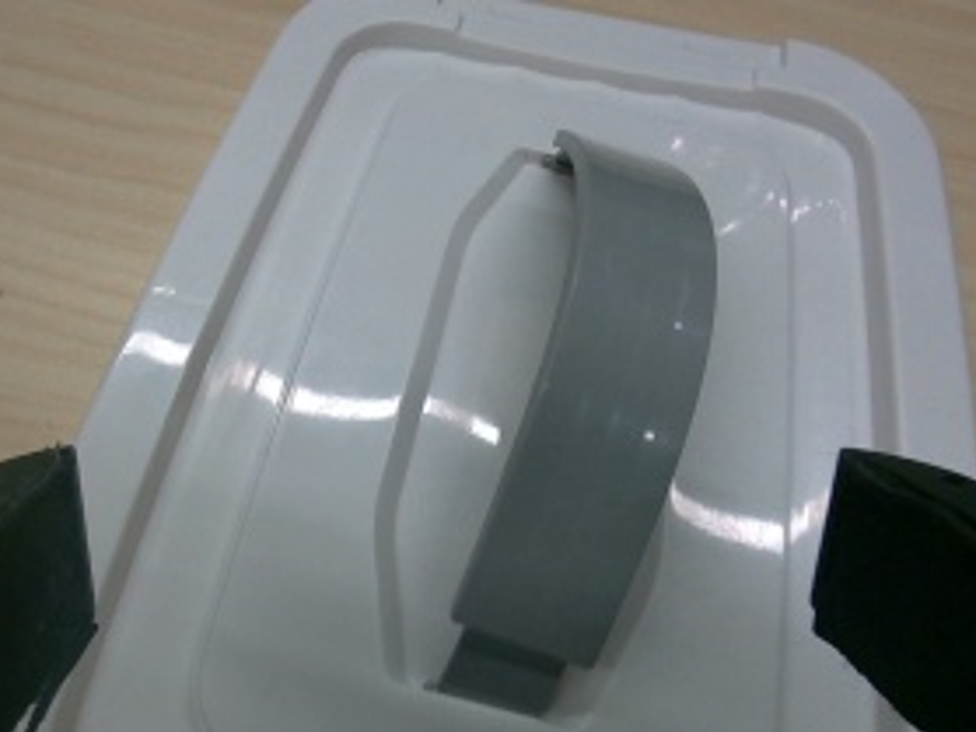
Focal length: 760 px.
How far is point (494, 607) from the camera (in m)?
0.119
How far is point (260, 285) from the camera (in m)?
0.176
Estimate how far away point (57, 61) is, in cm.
20.9
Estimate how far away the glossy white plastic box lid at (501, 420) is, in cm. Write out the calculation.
True size ≈ 17.6 cm
Edge pixels: (92, 420), (970, 420)
Size in the image = 970 − 92 = 878 px
Depth = focal length × true size ÷ size in the image = 760 × 17.6 ÷ 878 = 15.2 cm
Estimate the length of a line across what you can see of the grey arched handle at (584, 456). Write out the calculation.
True size ≈ 10.2 cm
Edge pixels: (531, 713), (647, 161)
Size in the image = √((647 − 531)² + (713 − 161)²) = 564 px
